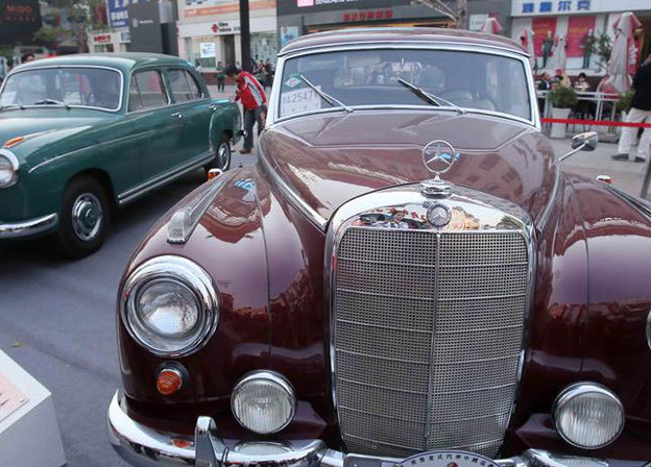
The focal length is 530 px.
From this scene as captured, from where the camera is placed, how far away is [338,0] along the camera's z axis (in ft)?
81.2

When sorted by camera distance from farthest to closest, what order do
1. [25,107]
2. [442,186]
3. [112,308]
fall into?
[25,107], [112,308], [442,186]

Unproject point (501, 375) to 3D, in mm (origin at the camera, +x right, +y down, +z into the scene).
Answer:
(576, 470, 1772)

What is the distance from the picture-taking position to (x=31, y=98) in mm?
5427

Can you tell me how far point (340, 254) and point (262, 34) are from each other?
29.3m

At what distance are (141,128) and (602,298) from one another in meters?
4.78

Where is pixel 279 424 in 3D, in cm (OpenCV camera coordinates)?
(-16, 64, 176)

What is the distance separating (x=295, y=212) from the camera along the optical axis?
2.05 m

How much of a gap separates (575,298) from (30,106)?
5477mm

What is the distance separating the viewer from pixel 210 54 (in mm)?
31077

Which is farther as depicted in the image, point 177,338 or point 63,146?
point 63,146

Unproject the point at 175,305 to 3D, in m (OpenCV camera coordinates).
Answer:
(-0.51, 0.25, 1.76)

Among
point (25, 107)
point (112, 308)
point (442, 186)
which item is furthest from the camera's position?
point (25, 107)

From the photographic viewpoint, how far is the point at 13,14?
38.8m

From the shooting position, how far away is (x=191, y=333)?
1.76 meters

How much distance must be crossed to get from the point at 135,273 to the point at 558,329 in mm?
1444

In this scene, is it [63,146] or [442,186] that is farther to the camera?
[63,146]

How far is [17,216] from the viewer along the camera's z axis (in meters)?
4.03

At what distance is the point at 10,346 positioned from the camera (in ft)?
11.1

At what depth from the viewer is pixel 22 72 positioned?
5610mm

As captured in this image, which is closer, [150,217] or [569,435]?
[569,435]

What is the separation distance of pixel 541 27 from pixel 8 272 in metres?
19.5

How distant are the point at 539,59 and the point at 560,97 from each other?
358 inches
